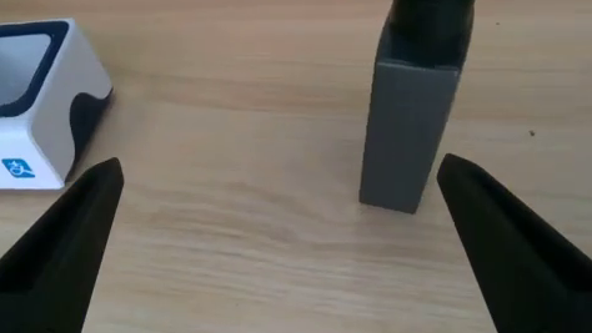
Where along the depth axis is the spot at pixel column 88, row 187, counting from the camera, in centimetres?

Around 9.8 cm.

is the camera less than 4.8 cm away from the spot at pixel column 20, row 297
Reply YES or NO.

NO

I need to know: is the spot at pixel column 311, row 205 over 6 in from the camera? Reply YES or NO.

YES

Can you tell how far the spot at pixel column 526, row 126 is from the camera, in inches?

Estimated at 10.8 in.

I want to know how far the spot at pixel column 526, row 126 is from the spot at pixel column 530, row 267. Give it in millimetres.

It comes to 219 mm.

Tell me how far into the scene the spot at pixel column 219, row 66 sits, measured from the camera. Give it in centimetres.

34.2 cm.

